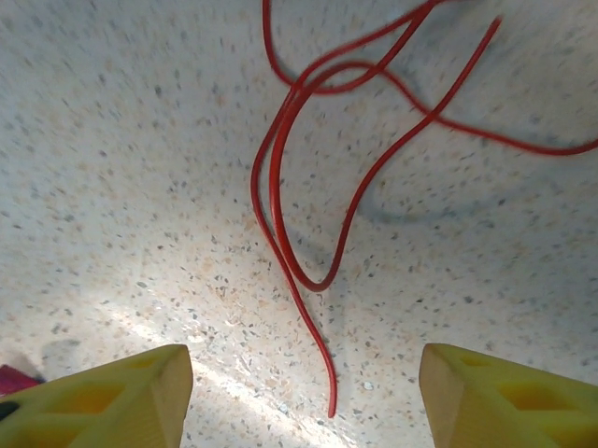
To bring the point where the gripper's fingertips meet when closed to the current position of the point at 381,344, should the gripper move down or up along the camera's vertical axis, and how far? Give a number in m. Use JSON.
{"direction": "down", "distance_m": 0.020}

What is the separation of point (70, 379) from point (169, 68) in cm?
14.6

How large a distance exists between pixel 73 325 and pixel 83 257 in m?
0.033

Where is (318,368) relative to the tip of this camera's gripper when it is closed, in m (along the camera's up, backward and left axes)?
(-0.031, -0.079, -0.007)

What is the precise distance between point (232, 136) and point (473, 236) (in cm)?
12.2

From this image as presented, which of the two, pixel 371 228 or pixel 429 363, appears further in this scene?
pixel 371 228

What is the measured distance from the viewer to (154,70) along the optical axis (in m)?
0.172

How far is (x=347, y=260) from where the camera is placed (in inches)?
6.75

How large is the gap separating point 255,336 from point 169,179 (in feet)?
0.276

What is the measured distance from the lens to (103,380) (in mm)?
72

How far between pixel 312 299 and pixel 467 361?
0.098 metres

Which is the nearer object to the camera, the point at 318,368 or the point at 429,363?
the point at 429,363

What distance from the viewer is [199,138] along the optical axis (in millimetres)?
172

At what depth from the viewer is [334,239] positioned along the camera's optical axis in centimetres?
17.2

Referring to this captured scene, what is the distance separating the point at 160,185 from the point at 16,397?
0.388 ft

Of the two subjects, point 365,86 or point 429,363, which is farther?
point 365,86

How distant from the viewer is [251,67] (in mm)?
172

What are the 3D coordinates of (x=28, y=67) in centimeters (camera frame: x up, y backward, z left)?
(7.7, -17.3, 13.0)

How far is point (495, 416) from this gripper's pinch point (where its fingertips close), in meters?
0.046

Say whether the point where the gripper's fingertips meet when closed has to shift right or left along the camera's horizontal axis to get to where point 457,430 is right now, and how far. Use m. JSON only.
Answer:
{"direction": "right", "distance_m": 0.030}

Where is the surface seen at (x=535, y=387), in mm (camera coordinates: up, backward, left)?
(-31, -70, -46)

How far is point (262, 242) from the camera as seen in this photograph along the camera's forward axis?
0.564 ft

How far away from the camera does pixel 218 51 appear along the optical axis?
17.2 centimetres

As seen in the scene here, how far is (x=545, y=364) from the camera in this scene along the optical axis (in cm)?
17.1

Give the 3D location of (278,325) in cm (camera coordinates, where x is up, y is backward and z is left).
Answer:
(-4.6, -17.2, 1.0)
